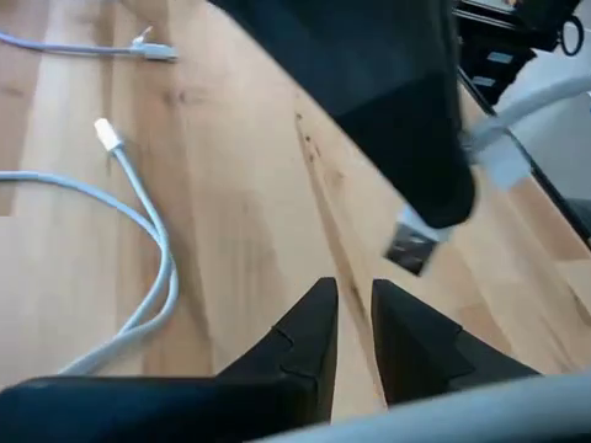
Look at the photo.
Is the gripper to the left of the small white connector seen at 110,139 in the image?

No.

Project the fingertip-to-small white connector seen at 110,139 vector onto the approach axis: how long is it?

14.8 cm.

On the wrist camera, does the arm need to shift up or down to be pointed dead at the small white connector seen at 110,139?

Up.

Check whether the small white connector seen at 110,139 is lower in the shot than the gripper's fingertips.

No.

